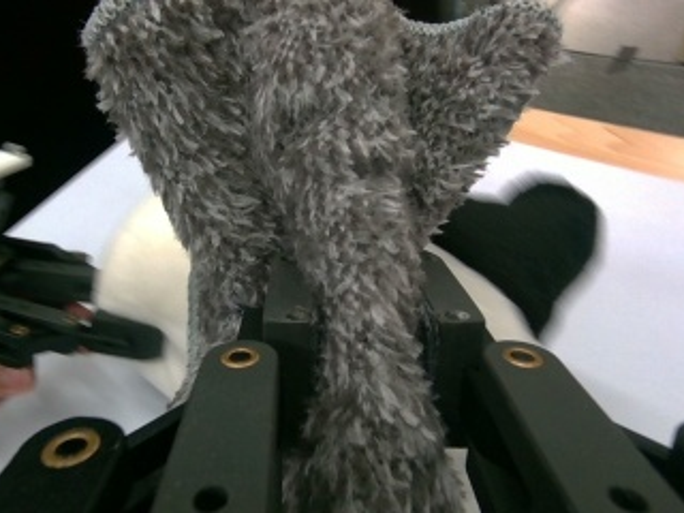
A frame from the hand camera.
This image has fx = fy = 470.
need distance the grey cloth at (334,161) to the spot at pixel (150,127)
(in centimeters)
3.6 cm
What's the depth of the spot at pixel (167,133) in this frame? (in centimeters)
8.8 cm
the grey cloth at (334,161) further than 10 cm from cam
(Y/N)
N
